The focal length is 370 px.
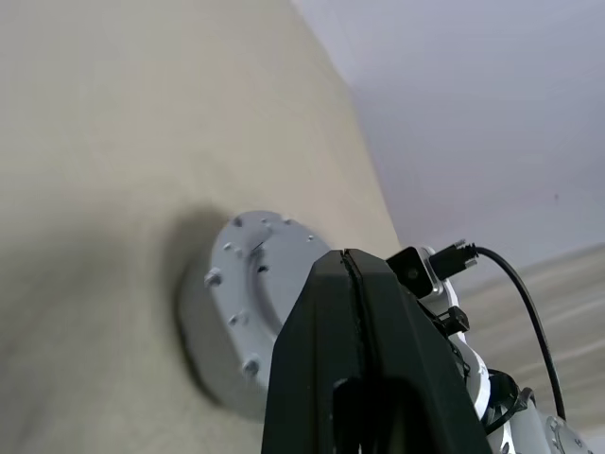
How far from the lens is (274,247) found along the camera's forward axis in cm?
18.2

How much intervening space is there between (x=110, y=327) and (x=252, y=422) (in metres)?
0.076

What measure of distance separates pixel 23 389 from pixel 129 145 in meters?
0.110

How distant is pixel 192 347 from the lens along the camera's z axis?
15.3 cm

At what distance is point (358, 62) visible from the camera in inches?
30.29

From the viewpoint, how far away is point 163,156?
0.191m

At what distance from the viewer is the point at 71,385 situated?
0.114 metres

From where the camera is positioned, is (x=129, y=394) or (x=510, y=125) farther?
(x=510, y=125)

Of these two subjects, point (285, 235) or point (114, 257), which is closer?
point (114, 257)

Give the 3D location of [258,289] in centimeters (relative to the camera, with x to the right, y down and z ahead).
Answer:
(-1.9, 2.6, 15.9)

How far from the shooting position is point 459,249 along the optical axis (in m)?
0.282

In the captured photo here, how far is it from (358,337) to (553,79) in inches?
38.29

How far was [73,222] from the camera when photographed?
0.437 ft

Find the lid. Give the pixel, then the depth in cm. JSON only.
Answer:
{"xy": [254, 270], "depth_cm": 16.6}

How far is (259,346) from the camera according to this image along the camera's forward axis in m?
0.146

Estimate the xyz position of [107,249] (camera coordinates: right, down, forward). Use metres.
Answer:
(-0.074, 0.008, 0.142)

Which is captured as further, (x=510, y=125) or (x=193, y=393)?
(x=510, y=125)

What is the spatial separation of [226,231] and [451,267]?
0.608 feet
